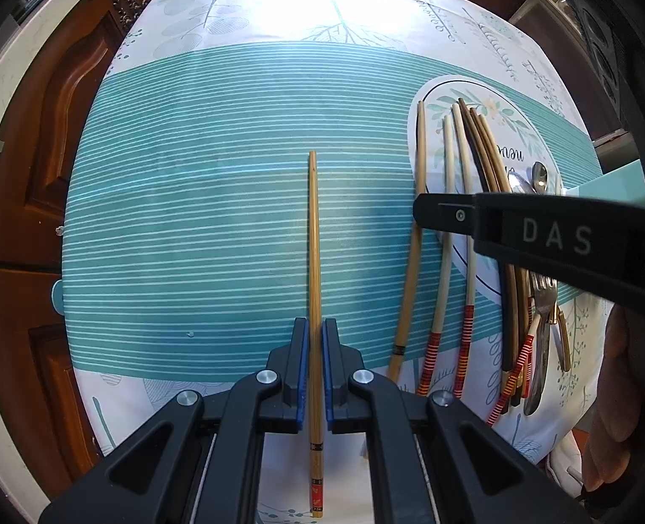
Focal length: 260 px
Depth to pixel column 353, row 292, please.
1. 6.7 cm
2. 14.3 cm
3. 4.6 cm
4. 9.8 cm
2
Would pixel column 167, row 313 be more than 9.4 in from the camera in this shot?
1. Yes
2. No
2
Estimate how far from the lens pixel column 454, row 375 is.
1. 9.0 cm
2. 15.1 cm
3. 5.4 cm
2
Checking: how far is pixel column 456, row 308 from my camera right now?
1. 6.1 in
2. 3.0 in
1
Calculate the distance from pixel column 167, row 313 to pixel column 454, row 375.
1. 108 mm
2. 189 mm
2
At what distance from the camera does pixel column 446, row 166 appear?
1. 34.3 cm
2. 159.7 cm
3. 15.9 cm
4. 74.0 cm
3
